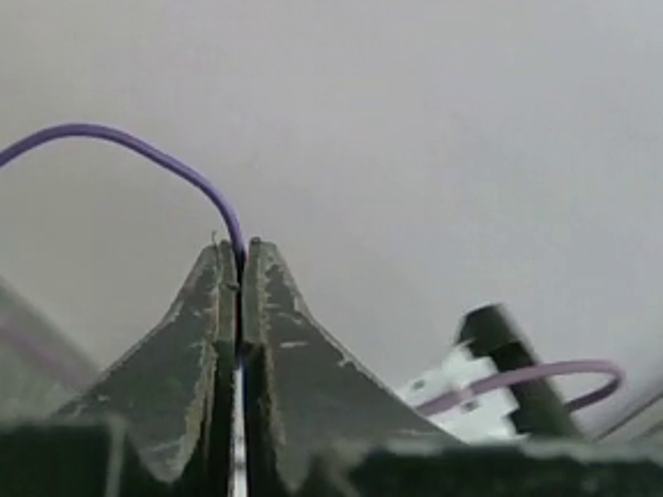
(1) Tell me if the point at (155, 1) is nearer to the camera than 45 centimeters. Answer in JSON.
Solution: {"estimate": false}
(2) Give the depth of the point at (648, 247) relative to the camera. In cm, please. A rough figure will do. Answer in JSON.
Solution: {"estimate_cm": 76}
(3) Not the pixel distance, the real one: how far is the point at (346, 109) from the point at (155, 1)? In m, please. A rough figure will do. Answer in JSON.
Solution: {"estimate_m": 0.19}
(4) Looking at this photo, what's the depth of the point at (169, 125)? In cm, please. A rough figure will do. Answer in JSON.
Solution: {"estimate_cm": 80}
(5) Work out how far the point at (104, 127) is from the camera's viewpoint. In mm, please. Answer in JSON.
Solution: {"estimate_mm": 800}
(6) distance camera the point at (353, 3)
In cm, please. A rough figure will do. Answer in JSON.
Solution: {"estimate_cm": 72}
